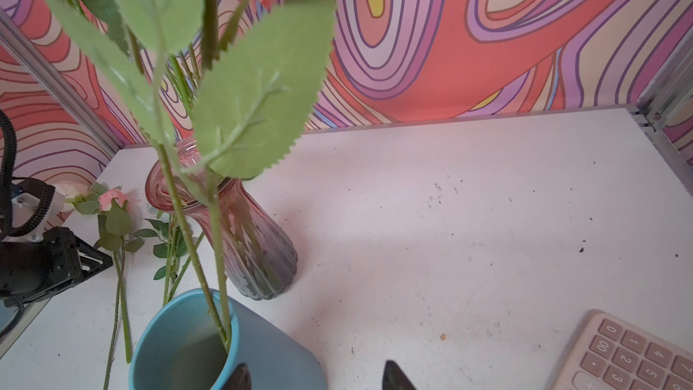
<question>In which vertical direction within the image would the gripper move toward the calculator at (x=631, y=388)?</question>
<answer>Down</answer>
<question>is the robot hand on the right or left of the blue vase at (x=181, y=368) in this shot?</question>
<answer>Right</answer>
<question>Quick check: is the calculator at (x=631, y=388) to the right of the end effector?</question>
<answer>Yes</answer>
